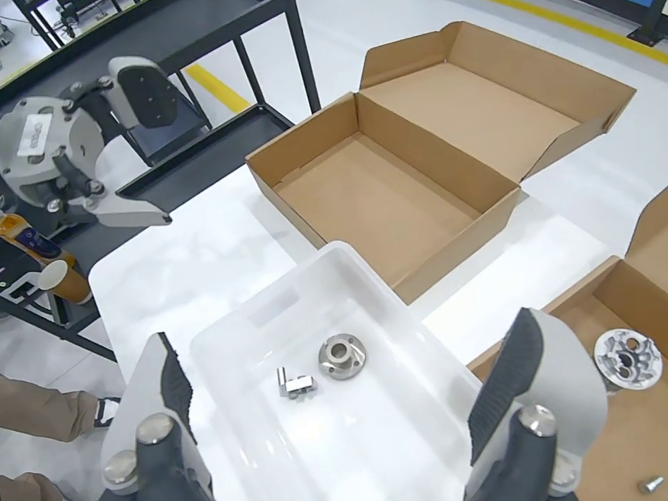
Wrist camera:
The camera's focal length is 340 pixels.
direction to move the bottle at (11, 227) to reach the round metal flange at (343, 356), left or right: right
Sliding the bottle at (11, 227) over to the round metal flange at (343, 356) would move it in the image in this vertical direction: down.
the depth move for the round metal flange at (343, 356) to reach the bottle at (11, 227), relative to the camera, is farther
